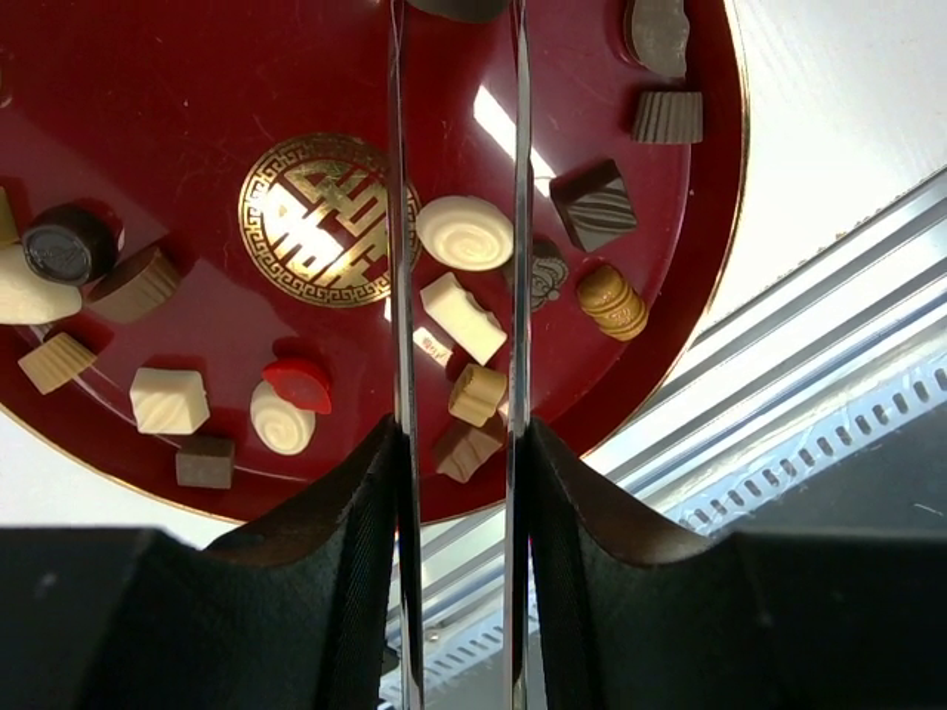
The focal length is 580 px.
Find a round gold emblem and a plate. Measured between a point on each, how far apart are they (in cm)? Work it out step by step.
Round gold emblem: at (329, 222), depth ≈ 22.2 cm
Plate: at (179, 89), depth ≈ 19.3 cm
Offset across the image ≈ 5.8 cm
Depth offset = 22.2 - 19.3 = 2.9 cm
Total distance = sqrt(offset across the image^2 + depth offset^2) = sqrt(5.8^2 + 2.9^2) = 6.5 cm
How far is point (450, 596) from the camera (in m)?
0.366
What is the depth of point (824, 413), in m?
0.306
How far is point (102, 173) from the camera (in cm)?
20.6
